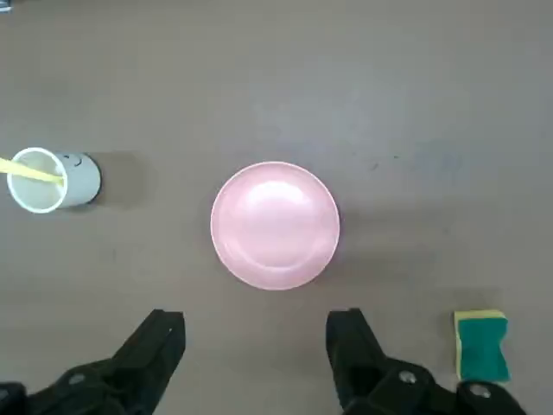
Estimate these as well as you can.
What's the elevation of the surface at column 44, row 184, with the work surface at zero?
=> It's 4.9 cm up.
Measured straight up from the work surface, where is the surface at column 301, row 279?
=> It's 2.1 cm up.
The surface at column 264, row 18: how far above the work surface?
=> Its height is 0.0 cm.
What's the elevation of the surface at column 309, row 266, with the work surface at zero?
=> It's 1.7 cm up.
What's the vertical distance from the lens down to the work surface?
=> The camera is at 52.2 cm.
